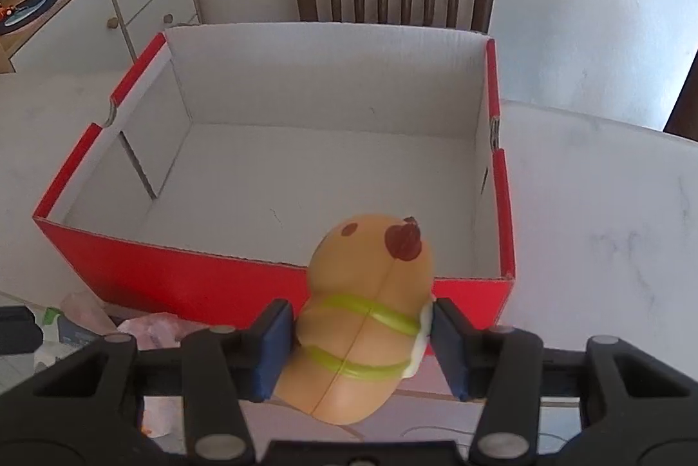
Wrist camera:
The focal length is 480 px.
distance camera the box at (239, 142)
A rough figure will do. The distance from the camera to the box at (239, 142) is 43 centimetres.
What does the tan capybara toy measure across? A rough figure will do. Edge to edge, the tan capybara toy spans 4 centimetres.
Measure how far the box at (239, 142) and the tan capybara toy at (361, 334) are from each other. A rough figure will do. Measured in 3D, the distance from the box at (239, 142) to the tan capybara toy at (361, 334) is 33 centimetres.
